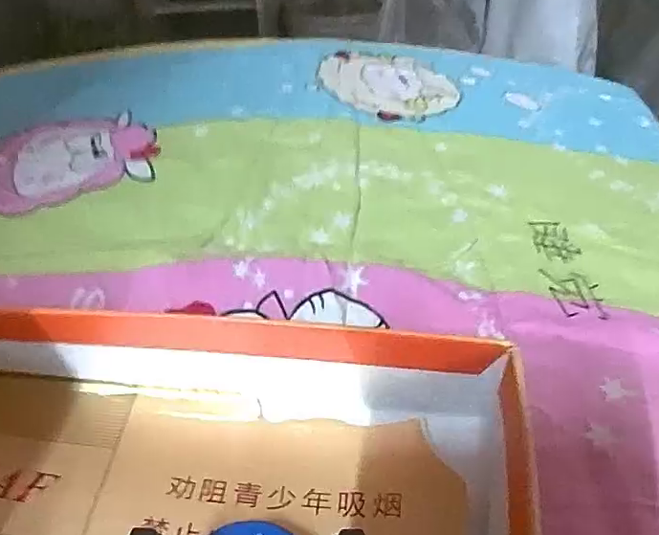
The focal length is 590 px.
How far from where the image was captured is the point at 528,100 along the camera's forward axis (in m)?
0.35

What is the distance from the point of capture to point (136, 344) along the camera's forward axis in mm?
165

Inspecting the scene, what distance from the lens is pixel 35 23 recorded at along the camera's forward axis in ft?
5.26

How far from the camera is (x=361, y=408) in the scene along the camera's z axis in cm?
16.6

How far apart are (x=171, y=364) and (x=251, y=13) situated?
57.92 inches

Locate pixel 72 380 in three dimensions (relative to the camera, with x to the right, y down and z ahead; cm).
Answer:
(-8.4, 3.5, 17.8)

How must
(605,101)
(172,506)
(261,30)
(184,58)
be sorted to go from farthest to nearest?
(261,30) > (184,58) > (605,101) > (172,506)

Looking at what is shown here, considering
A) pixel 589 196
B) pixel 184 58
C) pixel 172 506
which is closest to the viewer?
pixel 172 506

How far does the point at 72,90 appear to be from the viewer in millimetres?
375

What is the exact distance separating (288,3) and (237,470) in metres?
1.71

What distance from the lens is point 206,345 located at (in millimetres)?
163

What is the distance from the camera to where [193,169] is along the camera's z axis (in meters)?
0.28

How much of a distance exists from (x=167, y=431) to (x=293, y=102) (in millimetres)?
222

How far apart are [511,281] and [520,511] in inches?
4.53

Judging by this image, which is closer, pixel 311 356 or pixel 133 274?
pixel 311 356

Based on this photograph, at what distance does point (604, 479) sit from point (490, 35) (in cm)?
127.4

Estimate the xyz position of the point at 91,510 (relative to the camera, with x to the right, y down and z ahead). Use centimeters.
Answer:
(-6.5, 6.5, 14.3)

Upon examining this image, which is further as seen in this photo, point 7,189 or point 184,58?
point 184,58

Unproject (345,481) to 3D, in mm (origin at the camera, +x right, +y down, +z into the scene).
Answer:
(5, 57, 152)

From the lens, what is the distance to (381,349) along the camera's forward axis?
0.16 meters

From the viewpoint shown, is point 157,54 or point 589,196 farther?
point 157,54

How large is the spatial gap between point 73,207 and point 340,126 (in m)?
0.14

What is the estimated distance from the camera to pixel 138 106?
0.34 m
